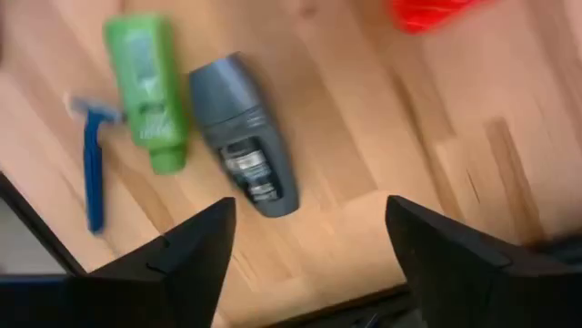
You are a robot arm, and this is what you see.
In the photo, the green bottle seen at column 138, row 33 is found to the left of the gripper.
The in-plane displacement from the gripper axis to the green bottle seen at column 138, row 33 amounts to 9.7 cm to the left and 6.6 cm up.
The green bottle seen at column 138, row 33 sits 16.8 cm from the camera.
